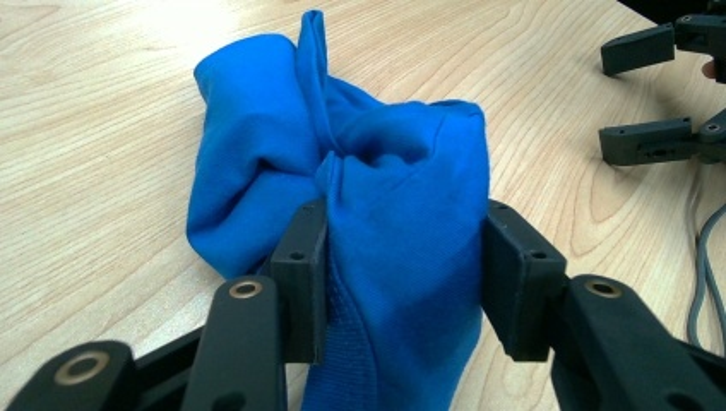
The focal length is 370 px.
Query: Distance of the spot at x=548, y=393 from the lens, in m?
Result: It's roughly 0.142 metres from the lens.
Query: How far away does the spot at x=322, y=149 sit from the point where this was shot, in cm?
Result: Looks like 10.2 centimetres.
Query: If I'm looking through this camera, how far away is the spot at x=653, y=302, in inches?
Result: 6.9 inches from the camera.
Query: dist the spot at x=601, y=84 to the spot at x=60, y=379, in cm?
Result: About 32.3 centimetres apart.
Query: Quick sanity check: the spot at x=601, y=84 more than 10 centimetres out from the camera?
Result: yes
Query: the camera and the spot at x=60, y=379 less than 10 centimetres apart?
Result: yes
